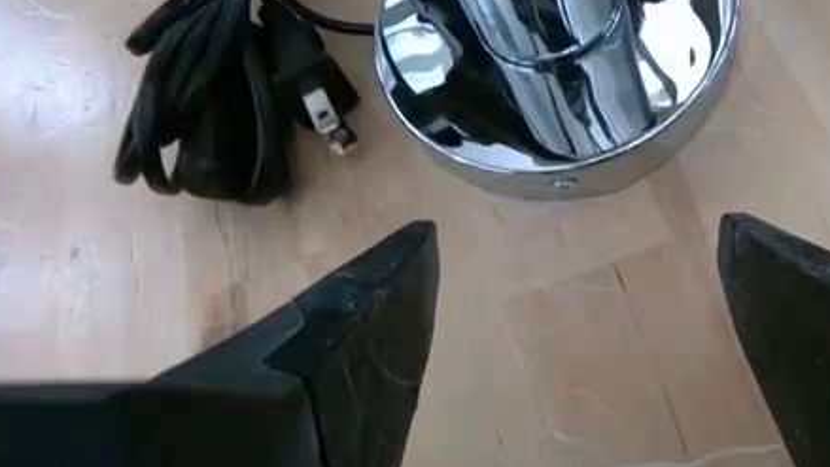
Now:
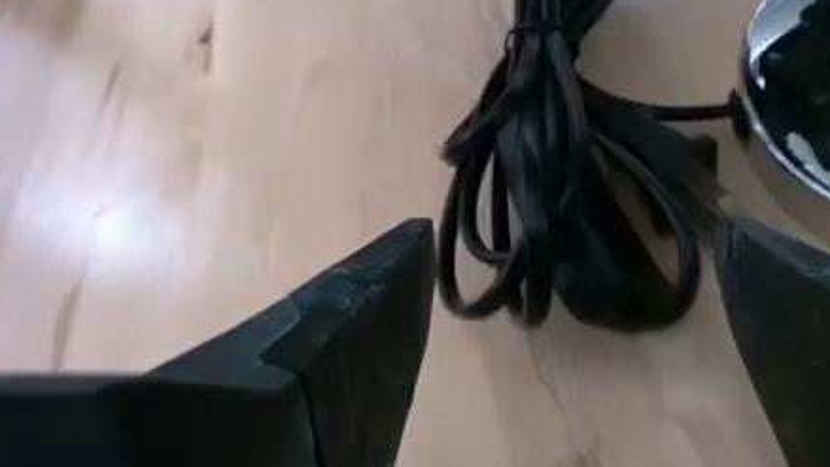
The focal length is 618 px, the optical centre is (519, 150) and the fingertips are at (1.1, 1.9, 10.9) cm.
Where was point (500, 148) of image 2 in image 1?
[159, 45]
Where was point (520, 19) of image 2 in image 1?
out of view
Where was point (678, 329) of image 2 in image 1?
[300, 198]
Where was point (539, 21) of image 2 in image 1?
out of view
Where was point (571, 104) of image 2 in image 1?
[225, 16]
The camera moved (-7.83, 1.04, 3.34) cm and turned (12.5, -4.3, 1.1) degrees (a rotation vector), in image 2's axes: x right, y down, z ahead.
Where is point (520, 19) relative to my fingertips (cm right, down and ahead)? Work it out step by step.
Same point in image 1: out of view, so can't triangulate
Estimated depth: about 17.6 cm
Right of the camera = (x - centre x) * depth / focal length = (520 - 519) * 17.6 / 618 = 0.0 cm
Down from the camera = (y - centre y) * depth / focal length = (19 - 150) * 17.6 / 618 = -3.7 cm
From the fingertips = (right, down, depth) - fingertips = (0.0, -3.7, 17.6) - (1.1, 1.9, 10.9) = (-1.1, -5.6, 6.7) cm
Would the fingertips close on that exact spot? no
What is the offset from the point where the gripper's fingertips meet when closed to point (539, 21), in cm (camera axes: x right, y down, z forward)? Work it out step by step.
Same point in image 1: out of view, so can't triangulate
Estimated depth: about 16.5 cm
Right of the camera = (x - centre x) * depth / focal length = (539 - 519) * 16.5 / 618 = 0.5 cm
Down from the camera = (y - centre y) * depth / focal length = (21 - 150) * 16.5 / 618 = -3.4 cm
From the fingertips = (right, down, depth) - fingertips = (0.5, -3.4, 16.5) - (1.1, 1.9, 10.9) = (-0.6, -5.3, 5.6) cm
Would the fingertips close on that exact spot? no
